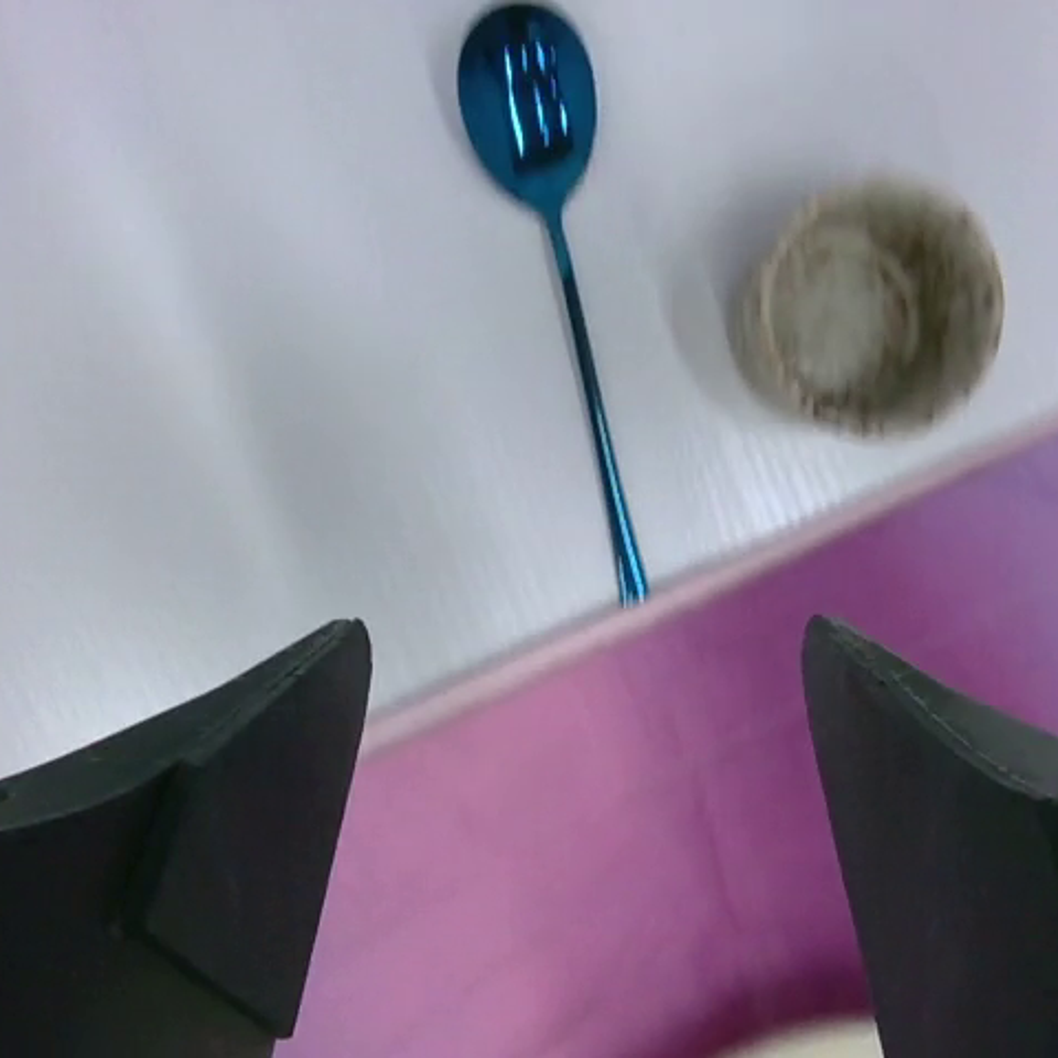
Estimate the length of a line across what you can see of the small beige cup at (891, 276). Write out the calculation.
Actual size ≈ 6.8 cm
Opposite edges: (819, 421), (933, 193)
Size in pixels = sqrt((933 - 819)^2 + (421 - 193)^2) = 255 px
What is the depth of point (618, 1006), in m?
0.281
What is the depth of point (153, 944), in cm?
7.6
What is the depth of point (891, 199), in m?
0.234
